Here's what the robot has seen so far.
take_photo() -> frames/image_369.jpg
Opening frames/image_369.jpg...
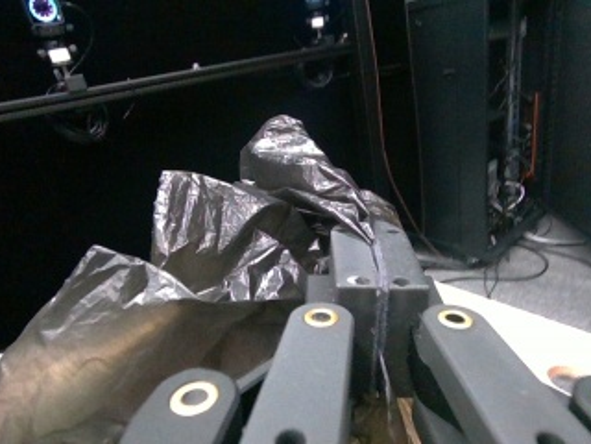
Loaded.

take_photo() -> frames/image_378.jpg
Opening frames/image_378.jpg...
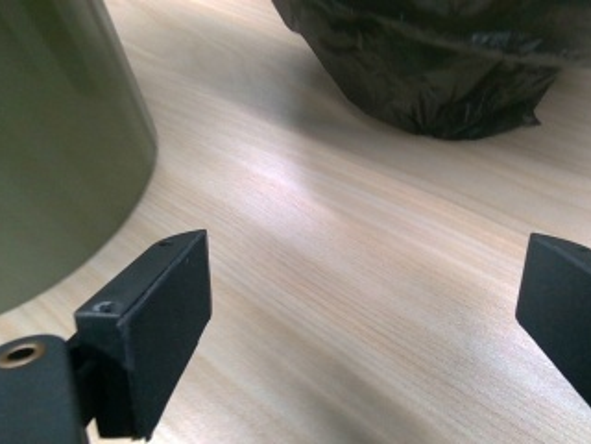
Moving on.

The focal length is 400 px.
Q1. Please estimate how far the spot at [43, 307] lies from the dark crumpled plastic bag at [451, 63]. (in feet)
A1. Just about 0.6 feet.

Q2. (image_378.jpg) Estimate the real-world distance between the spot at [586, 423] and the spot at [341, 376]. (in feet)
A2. Roughly 0.3 feet.

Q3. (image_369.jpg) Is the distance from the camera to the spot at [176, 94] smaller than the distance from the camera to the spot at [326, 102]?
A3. yes

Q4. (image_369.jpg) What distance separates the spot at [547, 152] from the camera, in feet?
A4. Looks like 5.8 feet.

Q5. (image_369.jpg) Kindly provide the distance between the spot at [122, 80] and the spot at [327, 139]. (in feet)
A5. 2.4 feet or so.

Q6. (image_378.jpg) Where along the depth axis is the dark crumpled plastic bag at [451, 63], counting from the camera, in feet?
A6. The camera is 0.5 feet from the dark crumpled plastic bag at [451, 63].

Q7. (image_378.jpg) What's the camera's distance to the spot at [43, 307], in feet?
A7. Maybe 0.6 feet.

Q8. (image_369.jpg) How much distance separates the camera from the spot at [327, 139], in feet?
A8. The spot at [327, 139] sits about 5.1 feet away.

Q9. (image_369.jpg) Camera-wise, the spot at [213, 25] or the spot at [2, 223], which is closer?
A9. The spot at [2, 223] is nearer the lens.

